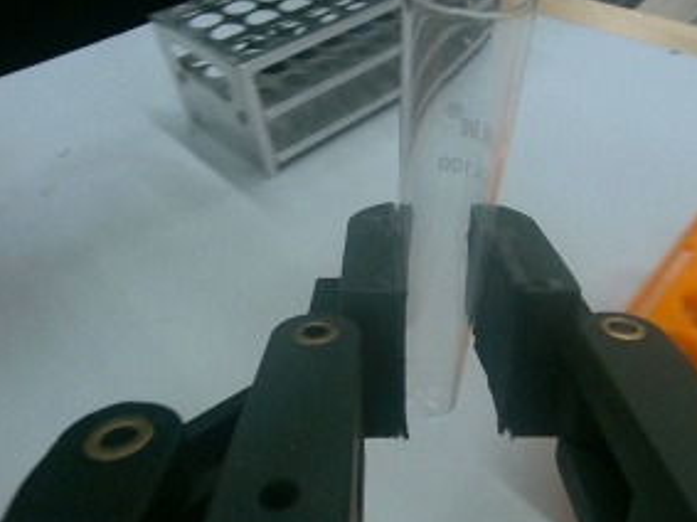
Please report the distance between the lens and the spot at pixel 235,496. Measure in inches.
2.0
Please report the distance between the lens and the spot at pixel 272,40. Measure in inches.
11.5
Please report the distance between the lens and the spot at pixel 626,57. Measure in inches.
15.0
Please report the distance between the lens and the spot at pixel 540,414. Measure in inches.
3.2
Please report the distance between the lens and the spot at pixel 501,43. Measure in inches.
2.5
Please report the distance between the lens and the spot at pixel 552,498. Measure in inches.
7.2
